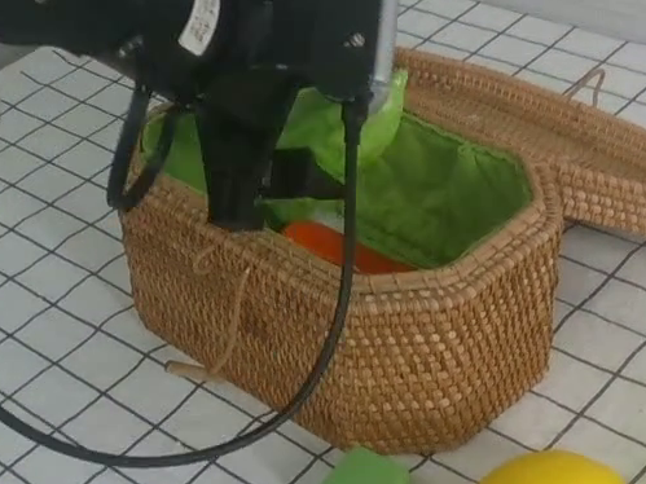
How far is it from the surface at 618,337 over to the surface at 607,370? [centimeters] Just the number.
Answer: 3.1
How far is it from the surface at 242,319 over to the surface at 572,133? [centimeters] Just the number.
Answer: 30.4
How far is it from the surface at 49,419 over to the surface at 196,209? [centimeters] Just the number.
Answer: 17.3
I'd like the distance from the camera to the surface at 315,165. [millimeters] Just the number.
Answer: 576
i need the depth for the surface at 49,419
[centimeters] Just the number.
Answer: 73.0
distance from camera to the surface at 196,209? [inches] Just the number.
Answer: 26.8
